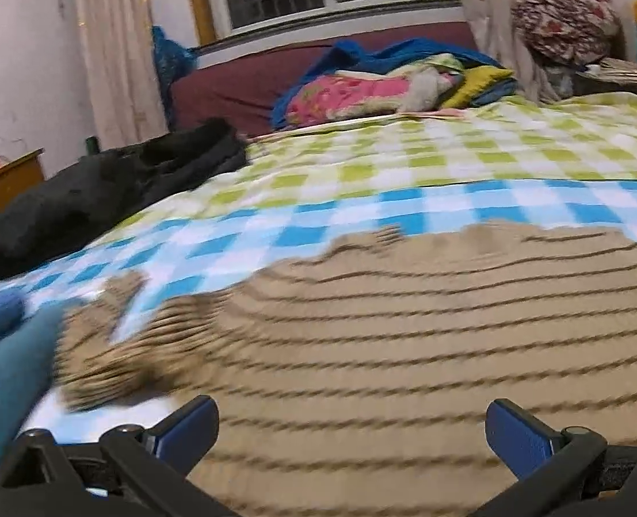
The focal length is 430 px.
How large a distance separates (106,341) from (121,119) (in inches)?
82.75

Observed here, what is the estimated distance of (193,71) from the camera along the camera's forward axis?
2.202m

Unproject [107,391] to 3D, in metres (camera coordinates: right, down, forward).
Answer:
(-0.147, 0.087, 0.259)

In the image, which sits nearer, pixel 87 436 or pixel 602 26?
pixel 87 436

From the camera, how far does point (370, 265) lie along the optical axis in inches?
14.15

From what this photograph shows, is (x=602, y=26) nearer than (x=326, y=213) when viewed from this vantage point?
No

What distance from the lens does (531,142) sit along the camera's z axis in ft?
2.245

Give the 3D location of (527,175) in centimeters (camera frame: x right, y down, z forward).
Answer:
(28.4, -12.0, 53.3)

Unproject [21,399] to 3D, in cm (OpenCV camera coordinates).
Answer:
(-24.1, 10.4, 26.8)

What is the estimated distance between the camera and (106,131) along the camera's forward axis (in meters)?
2.062

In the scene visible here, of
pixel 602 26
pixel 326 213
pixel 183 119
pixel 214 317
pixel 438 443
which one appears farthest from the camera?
pixel 183 119

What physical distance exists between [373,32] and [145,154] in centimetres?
144.3

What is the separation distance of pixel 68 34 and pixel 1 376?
2551 mm

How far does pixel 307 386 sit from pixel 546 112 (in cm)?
97.5

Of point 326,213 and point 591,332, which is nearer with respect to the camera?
point 591,332

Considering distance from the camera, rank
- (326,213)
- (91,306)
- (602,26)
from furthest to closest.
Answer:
(602,26)
(326,213)
(91,306)

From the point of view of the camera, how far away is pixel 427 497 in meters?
0.161

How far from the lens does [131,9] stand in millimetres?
1895

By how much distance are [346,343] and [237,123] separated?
2.040 meters

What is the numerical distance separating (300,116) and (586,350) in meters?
1.759

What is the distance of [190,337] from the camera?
11.75 inches

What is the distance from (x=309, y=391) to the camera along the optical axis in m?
0.239

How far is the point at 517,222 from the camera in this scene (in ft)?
1.241
